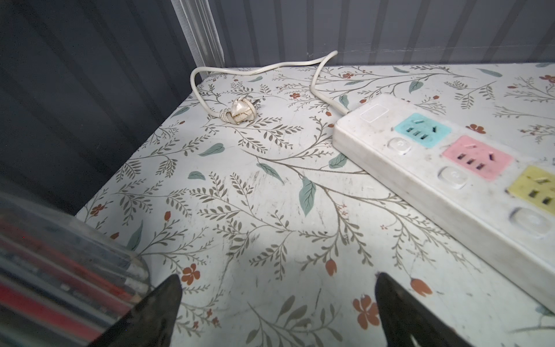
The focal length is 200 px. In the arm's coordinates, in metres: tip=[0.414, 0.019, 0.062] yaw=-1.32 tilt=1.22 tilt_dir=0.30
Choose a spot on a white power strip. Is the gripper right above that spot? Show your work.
White power strip: pixel (482, 189)
Spot straight below the gripper: (286, 308)
Gap right in the picture: about 0.141 m
Gap up in the picture: about 0.056 m
Picture right, in the arm's axes = (cos(yaw), sin(yaw)) = (cos(-1.32), sin(-1.32)) = (0.248, -0.969)
Picture up, in the arm's axes = (-sin(yaw), cos(yaw)) = (0.969, 0.248)
Move = gap right * picture right + gap up * picture up = 0.141 * (0.248, -0.969) + 0.056 * (0.969, 0.248) = (0.089, -0.123) m
Target = tip + move = (0.414, 0.019) + (0.089, -0.123) = (0.503, -0.104) m
Length of the move = sqrt(0.089^2 + (-0.123)^2) = 0.152 m
Lined up (within 0.02 m)? 0.152 >= 0.02, so no
